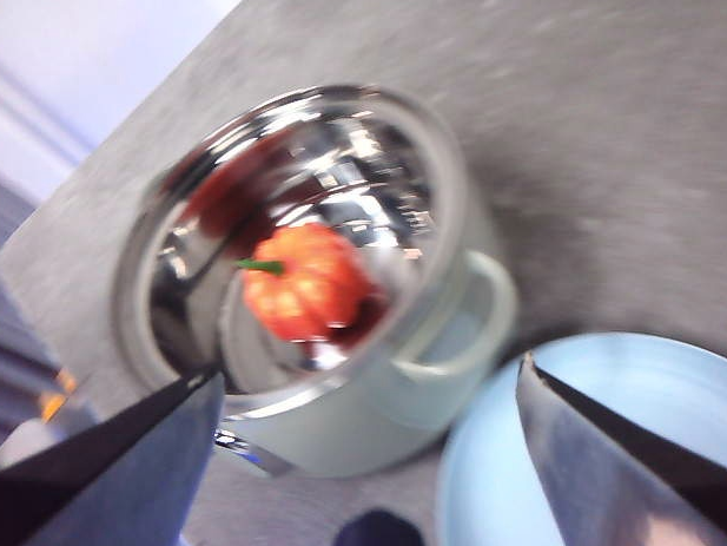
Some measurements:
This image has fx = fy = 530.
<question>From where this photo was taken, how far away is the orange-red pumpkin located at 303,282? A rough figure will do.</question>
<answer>The orange-red pumpkin located at 303,282 is at a depth of 34 centimetres.</answer>
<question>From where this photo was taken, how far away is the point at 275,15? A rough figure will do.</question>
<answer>The point at 275,15 is at a depth of 76 centimetres.</answer>
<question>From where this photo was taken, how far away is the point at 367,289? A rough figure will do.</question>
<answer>The point at 367,289 is at a depth of 36 centimetres.</answer>
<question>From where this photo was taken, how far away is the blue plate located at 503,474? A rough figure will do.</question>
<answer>The blue plate located at 503,474 is at a depth of 32 centimetres.</answer>
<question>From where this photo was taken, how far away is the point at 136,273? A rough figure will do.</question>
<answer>The point at 136,273 is at a depth of 37 centimetres.</answer>
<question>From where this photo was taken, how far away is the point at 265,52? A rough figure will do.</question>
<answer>The point at 265,52 is at a depth of 71 centimetres.</answer>
